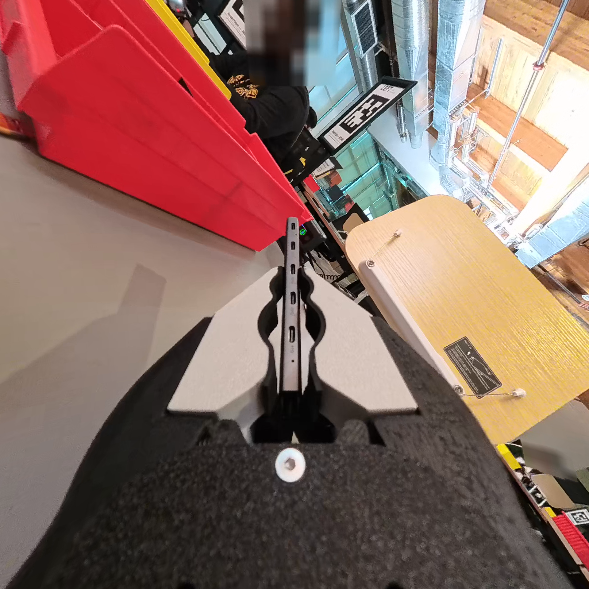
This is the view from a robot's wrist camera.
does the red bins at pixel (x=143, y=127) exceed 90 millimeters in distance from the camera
yep
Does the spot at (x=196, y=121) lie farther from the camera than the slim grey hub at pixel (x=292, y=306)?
yep
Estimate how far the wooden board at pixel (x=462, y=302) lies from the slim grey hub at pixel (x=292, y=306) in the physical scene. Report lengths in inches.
13 inches
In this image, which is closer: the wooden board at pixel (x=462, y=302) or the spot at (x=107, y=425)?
the spot at (x=107, y=425)
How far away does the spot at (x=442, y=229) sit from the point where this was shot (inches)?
16 inches
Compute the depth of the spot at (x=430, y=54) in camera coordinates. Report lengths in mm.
3831 millimeters
